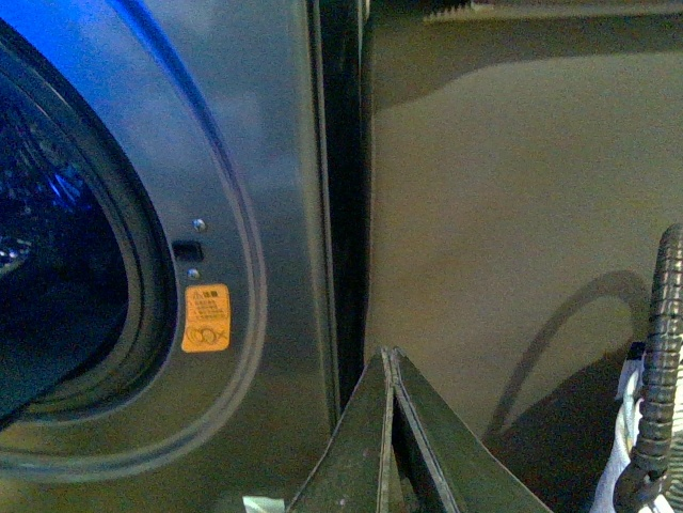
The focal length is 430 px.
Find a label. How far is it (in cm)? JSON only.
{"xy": [206, 317], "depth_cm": 30.5}
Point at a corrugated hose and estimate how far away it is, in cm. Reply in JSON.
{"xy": [662, 342], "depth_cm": 17.1}
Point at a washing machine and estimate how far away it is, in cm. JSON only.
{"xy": [278, 214], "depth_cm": 25.2}
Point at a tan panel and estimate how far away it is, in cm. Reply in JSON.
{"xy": [512, 214], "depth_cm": 26.3}
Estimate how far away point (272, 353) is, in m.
0.315
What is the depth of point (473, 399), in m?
0.357
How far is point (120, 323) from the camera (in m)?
0.336
